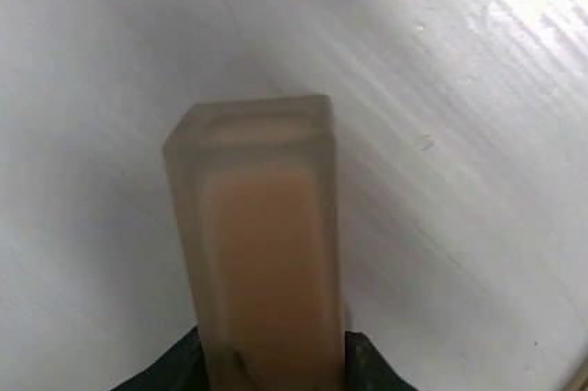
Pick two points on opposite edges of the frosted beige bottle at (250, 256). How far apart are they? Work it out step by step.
Real span ~ 2.9 cm
Edge pixels: (186, 261), (337, 251)
Span in the image = sqrt((337 - 186)**2 + (261 - 251)**2) = 151 px
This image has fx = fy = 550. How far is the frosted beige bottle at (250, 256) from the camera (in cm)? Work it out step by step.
Distance from the camera = focal length * real span / span in the image = 550 * 2.9 / 151 = 10.6 cm
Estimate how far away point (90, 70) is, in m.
0.12
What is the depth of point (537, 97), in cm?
11.9
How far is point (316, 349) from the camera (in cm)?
11.1
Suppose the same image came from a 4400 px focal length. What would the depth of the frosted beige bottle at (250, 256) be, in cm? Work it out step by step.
Distance from the camera = focal length * real span / span in the image = 4400 * 2.9 / 151 = 84.5 cm
